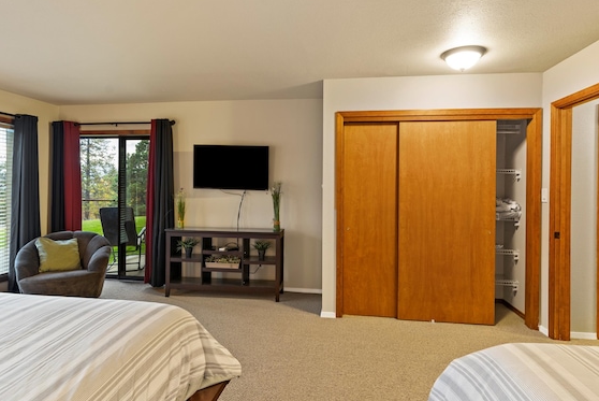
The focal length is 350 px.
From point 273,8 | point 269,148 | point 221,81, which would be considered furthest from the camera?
point 269,148

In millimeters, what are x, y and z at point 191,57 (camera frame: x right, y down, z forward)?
(-901, -1197, 2943)

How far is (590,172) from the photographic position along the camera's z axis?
2.96 metres

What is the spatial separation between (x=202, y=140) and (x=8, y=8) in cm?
258

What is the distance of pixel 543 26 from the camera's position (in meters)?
2.25

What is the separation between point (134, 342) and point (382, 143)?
278cm

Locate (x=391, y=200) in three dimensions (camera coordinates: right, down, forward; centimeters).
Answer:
(92, 0, 350)

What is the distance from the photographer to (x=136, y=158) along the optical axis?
4.85 metres

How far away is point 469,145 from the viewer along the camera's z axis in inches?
129

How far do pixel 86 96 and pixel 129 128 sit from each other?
0.63 m

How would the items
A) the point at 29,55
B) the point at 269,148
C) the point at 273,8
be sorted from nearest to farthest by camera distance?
the point at 273,8, the point at 29,55, the point at 269,148

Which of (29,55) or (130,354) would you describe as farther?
(29,55)

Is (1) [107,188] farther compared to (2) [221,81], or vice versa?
(1) [107,188]

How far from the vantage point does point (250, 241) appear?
445cm

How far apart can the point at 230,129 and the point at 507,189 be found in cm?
338

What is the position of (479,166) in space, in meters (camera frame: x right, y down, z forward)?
(1.70, -0.32, 3.28)

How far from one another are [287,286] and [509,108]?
315 cm

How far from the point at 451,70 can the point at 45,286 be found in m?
4.38

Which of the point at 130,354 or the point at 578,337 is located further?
the point at 578,337

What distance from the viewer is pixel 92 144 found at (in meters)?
4.93

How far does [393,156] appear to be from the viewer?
3.48m

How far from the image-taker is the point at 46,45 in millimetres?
2702

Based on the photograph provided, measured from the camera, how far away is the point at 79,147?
4.83 m
